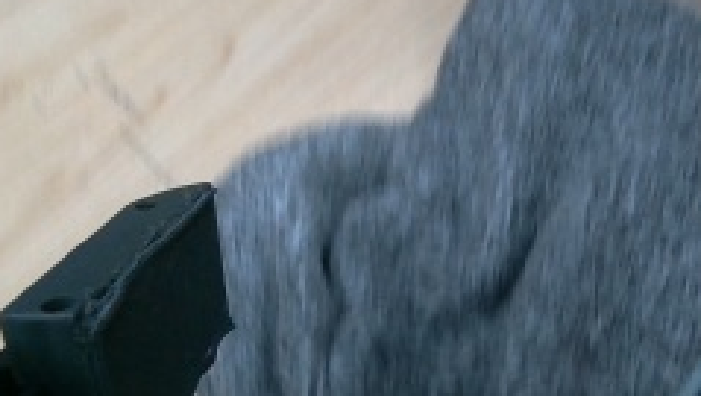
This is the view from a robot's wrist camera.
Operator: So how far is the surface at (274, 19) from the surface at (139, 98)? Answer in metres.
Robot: 0.065
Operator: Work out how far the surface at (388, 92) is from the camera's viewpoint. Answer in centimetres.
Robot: 24.2
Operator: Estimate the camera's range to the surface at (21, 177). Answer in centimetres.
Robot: 26.7
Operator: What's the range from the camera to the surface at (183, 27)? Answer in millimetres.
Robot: 295
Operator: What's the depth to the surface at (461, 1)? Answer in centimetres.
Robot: 26.0
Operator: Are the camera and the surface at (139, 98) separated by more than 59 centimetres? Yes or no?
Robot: no
